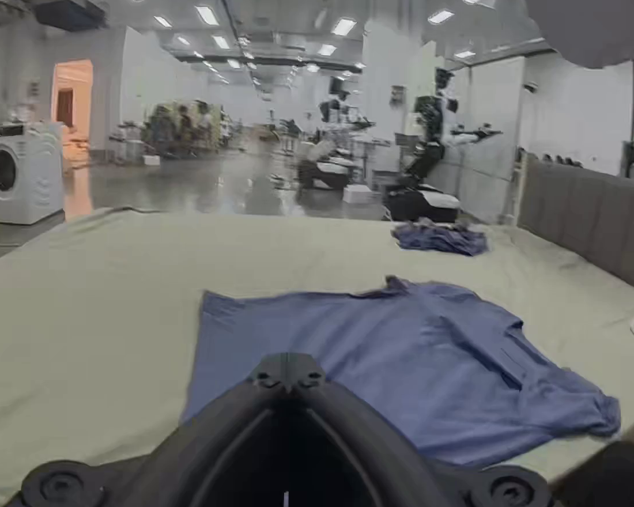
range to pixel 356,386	44 cm.
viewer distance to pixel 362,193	382 cm.
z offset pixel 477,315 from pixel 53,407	35 cm.
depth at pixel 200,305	59 cm.
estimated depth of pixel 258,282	72 cm.
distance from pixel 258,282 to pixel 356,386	36 cm.
